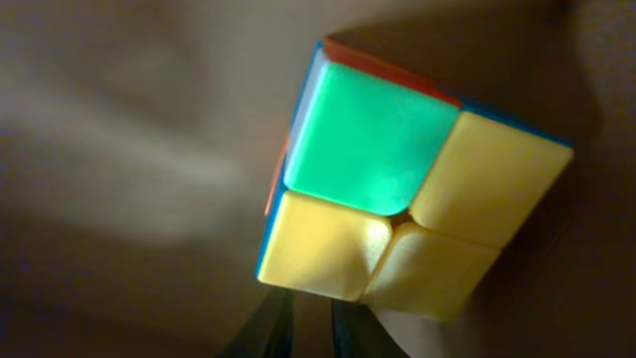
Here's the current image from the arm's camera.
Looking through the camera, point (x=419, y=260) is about 7.7 cm away.
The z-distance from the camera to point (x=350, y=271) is 7.8 cm.
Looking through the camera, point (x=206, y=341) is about 15.1 cm away.
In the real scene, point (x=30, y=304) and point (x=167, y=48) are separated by 13.5 cm, point to point.
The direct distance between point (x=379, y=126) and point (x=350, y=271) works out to 3.7 cm.
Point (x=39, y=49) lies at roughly 9.6 cm from the camera.
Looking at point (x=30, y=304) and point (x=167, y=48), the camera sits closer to point (x=167, y=48).
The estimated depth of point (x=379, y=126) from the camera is 6.2 cm.
